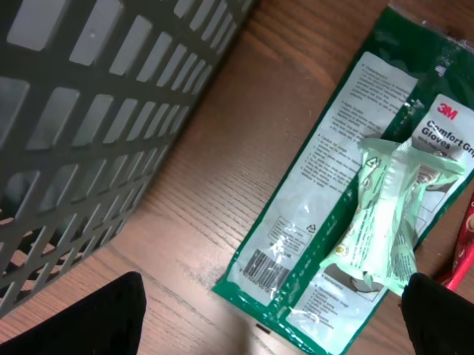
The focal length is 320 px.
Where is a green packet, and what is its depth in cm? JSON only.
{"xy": [372, 255], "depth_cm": 24.5}
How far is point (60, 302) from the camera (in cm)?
34.6
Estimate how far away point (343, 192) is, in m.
0.28
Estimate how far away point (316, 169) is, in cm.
27.9
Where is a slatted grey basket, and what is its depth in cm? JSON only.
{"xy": [83, 72], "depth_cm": 11.5}
